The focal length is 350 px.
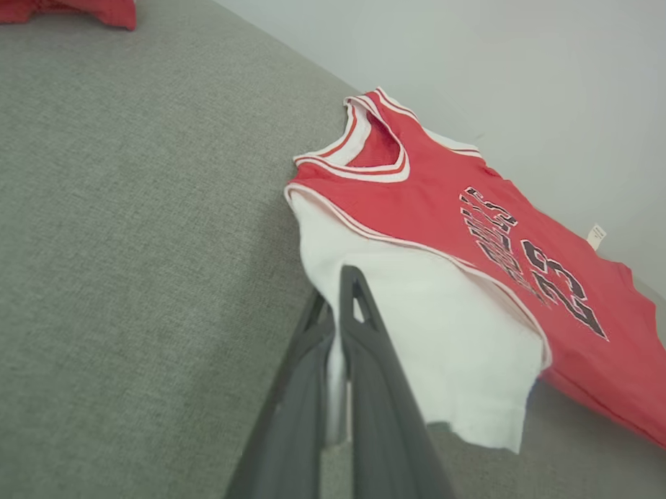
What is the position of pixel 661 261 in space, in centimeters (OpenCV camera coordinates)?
(70.3, 2.5, 73.2)

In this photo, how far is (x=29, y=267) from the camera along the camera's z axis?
13.3 cm

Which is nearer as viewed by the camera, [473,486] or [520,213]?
[473,486]

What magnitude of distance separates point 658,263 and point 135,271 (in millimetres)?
979

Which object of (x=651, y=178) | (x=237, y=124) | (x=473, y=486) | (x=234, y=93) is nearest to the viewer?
(x=473, y=486)

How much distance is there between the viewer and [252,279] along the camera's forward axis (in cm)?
17.3

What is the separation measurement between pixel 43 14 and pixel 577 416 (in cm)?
44.1

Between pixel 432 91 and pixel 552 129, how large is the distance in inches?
8.44

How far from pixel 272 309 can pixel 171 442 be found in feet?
0.219

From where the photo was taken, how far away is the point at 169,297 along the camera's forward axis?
151mm

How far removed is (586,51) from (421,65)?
23.9cm

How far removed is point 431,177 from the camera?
0.306 metres

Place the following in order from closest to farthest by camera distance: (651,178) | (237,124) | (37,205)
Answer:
(37,205)
(237,124)
(651,178)

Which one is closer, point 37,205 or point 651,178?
point 37,205

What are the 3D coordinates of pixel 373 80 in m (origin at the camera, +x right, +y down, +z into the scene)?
(0.064, -0.270, 0.556)

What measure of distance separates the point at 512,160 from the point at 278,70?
0.479 meters

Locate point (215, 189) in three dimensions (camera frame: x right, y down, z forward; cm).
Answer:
(-6.4, -3.2, 19.1)

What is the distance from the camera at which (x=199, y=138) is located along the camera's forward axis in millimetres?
207

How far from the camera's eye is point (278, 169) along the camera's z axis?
0.224 meters

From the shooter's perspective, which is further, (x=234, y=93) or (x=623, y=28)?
(x=623, y=28)

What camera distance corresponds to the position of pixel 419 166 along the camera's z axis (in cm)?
30.9

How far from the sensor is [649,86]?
51.7 centimetres

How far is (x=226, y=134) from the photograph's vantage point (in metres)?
0.221
